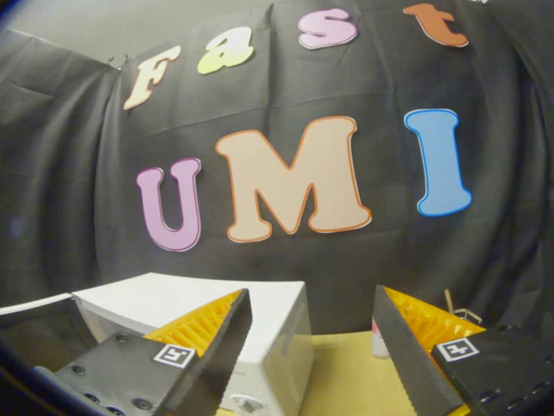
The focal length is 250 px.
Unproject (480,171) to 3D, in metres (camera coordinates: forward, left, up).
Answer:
(0.450, -0.512, 0.097)

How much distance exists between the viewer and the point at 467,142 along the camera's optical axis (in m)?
0.458

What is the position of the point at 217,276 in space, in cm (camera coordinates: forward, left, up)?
(66.2, 17.5, -22.3)

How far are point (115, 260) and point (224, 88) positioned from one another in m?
0.853

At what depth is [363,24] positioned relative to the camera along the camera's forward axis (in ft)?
1.731

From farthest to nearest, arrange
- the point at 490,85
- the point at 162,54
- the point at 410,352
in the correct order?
the point at 162,54 > the point at 490,85 > the point at 410,352

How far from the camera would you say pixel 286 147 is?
59.7 centimetres

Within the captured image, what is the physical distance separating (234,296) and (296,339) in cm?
25.9

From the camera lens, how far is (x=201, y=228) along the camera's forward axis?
67.3cm

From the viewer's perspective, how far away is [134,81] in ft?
2.700

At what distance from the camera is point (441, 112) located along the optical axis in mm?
476

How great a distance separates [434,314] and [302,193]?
499mm

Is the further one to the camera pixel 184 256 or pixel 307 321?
pixel 184 256

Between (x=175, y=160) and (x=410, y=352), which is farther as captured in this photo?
(x=175, y=160)

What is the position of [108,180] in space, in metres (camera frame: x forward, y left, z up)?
(0.832, 0.716, 0.112)

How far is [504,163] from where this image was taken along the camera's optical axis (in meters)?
0.421

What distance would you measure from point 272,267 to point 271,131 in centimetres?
39.9

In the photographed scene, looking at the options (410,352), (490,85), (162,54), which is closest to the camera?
(410,352)

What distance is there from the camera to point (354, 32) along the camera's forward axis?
0.539m

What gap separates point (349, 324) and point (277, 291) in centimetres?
29.8

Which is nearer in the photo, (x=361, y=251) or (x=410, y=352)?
(x=410, y=352)

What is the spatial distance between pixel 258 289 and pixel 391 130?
0.508 meters

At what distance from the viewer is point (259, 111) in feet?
2.033
